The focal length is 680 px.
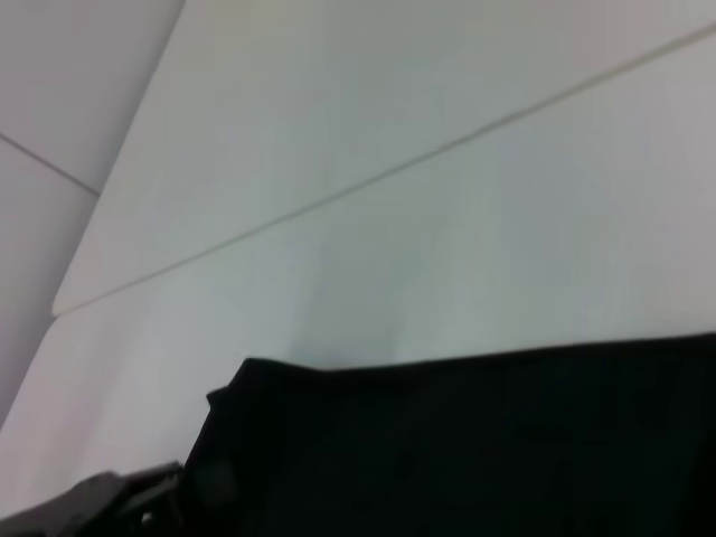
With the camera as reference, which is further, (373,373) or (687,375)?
(373,373)

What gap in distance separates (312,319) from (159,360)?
0.172 metres

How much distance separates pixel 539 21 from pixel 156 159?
498mm

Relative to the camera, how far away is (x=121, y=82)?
0.934m

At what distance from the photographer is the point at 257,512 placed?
326mm

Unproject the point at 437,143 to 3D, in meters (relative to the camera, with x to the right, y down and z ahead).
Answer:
(0.042, -0.074, 0.391)

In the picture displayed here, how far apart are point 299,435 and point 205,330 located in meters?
0.170

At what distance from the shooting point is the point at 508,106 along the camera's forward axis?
0.362m

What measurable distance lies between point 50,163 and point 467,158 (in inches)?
26.02

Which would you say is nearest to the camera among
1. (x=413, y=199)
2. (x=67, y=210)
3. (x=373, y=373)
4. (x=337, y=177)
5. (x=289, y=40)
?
(x=373, y=373)

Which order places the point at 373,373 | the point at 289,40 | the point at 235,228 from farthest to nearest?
1. the point at 289,40
2. the point at 235,228
3. the point at 373,373

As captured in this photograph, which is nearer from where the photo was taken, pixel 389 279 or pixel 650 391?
pixel 650 391

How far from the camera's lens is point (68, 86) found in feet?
2.884

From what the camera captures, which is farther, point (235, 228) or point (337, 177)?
point (235, 228)

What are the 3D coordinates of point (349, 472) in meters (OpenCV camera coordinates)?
(-0.007, 0.089, 0.301)

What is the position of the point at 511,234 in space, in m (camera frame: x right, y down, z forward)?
(0.068, -0.017, 0.314)

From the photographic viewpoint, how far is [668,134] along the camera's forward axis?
0.919 feet

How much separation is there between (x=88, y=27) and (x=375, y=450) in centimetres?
82.3

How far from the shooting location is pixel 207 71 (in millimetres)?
773

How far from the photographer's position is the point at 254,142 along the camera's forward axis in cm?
58.2

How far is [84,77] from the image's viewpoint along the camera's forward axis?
896 millimetres

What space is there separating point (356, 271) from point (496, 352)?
0.124m

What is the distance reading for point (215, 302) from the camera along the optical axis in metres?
0.489
